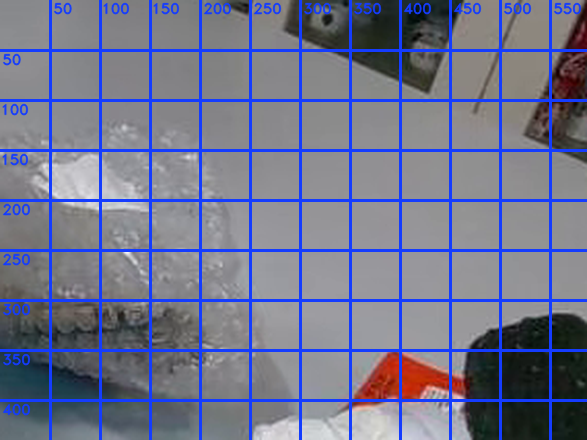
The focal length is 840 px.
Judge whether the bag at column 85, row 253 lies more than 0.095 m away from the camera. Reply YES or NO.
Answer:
YES
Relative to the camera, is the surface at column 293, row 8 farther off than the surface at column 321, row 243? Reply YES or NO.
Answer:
YES
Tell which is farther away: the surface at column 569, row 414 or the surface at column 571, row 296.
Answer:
the surface at column 571, row 296
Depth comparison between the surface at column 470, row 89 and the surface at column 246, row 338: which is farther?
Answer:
the surface at column 470, row 89
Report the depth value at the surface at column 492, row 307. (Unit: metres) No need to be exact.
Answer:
approximately 0.35 m
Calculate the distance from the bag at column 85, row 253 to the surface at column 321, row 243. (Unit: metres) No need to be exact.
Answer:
approximately 0.15 m
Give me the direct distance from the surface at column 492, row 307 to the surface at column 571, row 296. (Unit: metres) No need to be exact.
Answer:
approximately 0.05 m
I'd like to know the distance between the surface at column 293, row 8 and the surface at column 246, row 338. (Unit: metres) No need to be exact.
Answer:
approximately 0.93 m
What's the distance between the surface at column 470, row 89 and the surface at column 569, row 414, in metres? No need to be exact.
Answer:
approximately 0.94 m
